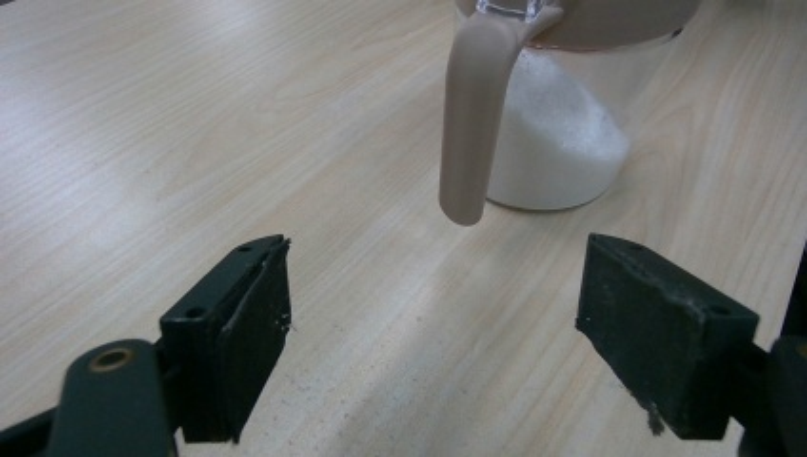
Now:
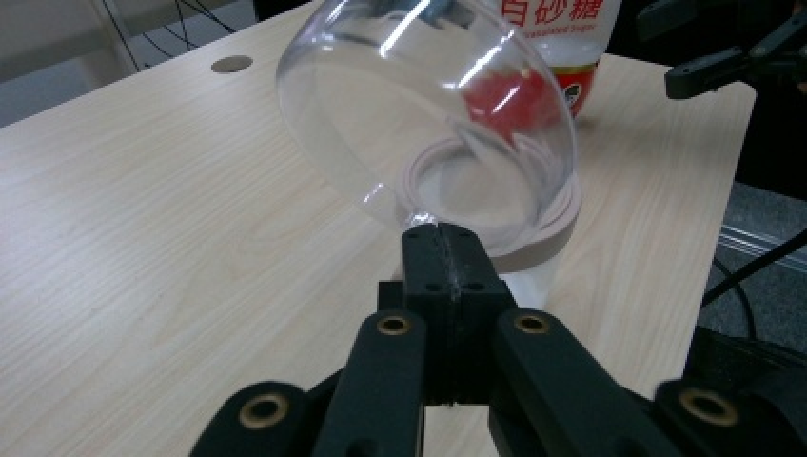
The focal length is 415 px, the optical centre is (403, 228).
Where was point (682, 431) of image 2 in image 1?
on the gripper
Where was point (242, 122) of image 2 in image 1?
out of view
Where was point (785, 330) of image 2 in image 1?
out of view
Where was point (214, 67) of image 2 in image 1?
out of view
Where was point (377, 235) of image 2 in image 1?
[418, 94]
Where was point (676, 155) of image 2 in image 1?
[785, 14]
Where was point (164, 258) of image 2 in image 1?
[174, 116]
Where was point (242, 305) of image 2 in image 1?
[262, 160]
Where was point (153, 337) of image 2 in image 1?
[160, 190]
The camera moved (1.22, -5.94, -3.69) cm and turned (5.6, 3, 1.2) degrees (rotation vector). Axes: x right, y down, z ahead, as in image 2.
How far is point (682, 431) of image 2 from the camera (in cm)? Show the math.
Match in image 1: it moves with the camera, so can't triangulate
Depth ≈ 5.3 cm
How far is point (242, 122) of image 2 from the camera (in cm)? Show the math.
Match in image 1: out of view, so can't triangulate
Depth ≈ 39.9 cm
